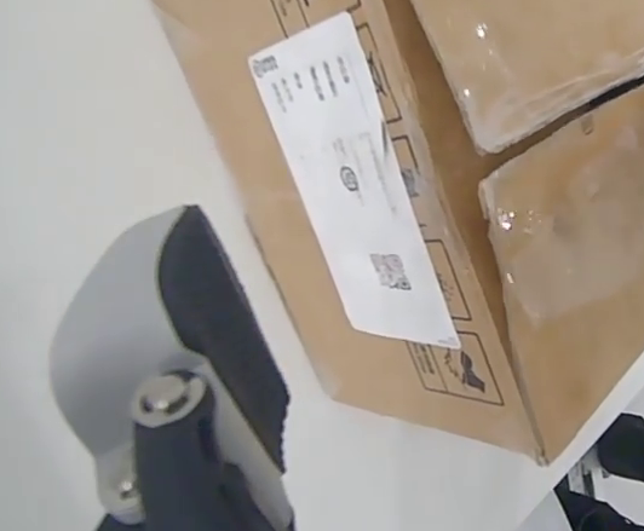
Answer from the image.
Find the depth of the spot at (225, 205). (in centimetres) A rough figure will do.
32cm
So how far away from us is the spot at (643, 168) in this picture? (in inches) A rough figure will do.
9in
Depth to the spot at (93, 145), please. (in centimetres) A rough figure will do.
29cm
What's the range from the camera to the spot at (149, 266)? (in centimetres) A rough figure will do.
10cm
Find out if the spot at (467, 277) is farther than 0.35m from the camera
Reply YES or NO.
NO
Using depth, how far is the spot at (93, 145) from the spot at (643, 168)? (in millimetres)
251mm
